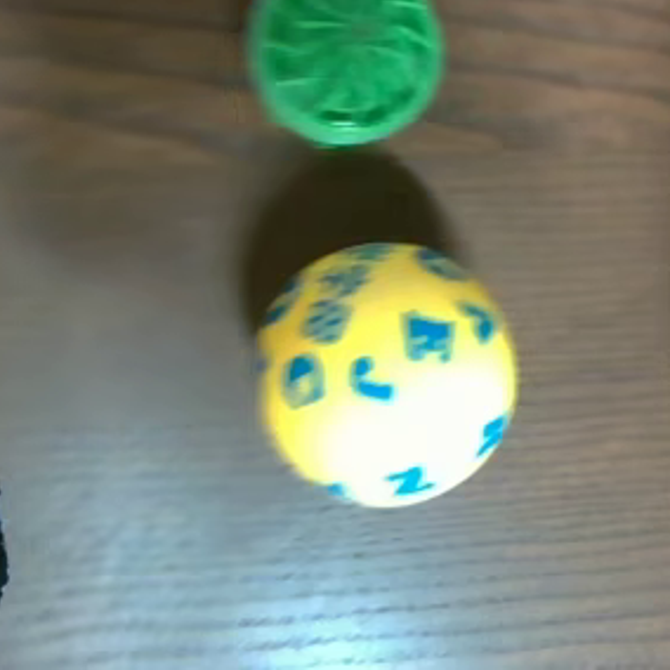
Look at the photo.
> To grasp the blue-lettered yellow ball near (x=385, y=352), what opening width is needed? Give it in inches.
2.4 inches
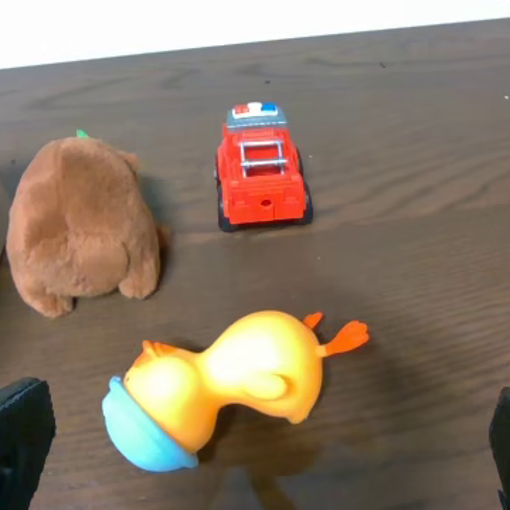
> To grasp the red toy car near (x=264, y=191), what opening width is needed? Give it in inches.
2.2 inches
